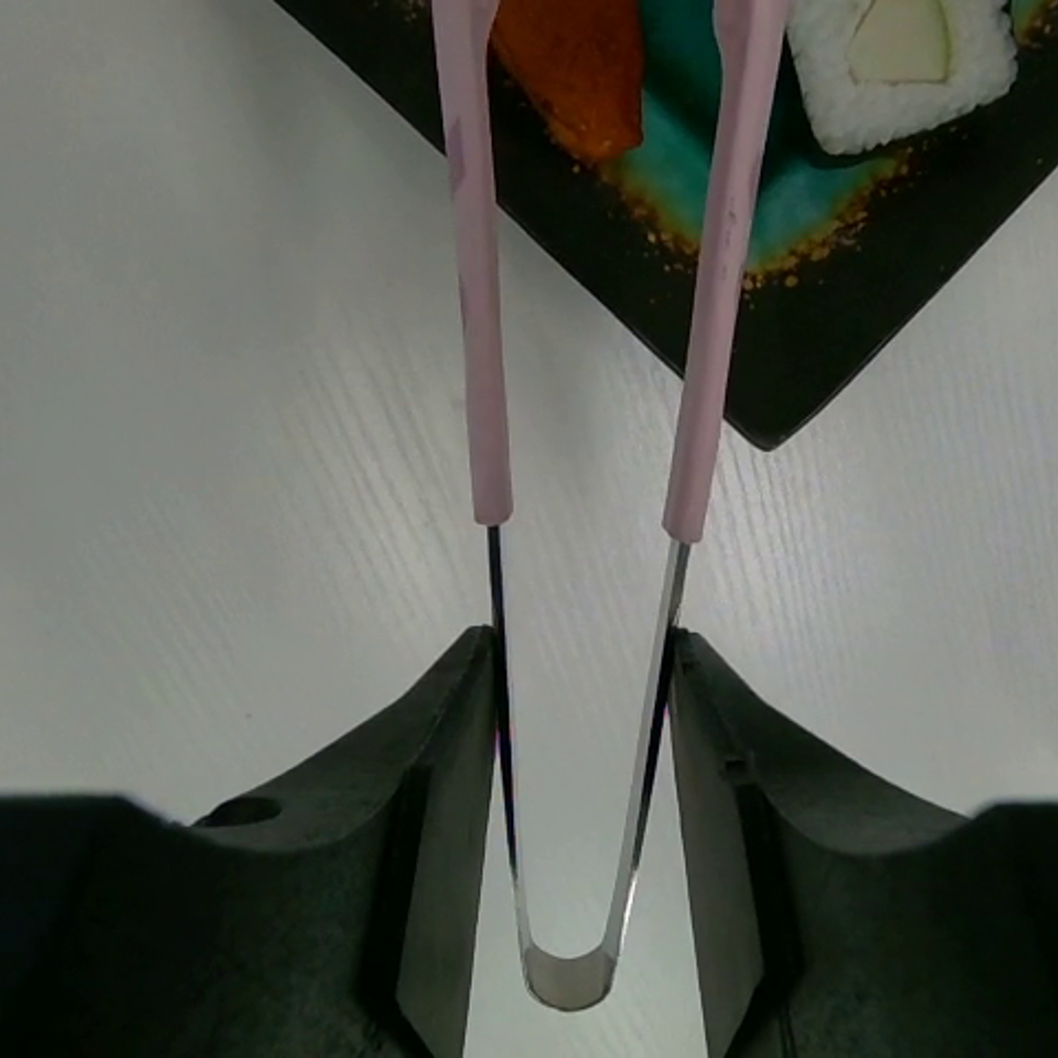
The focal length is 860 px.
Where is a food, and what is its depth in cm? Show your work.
Pixel: (576, 54)
Edge pixels: (516, 81), (642, 81)
Span in the image = 642 - 516 = 126 px
Physical span: about 2.6 cm
Distance = focal length * physical span / span in the image = 860 * 2.6 / 126 = 17.7 cm
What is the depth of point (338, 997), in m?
0.06
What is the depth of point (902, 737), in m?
0.27
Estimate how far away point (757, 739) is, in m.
0.09
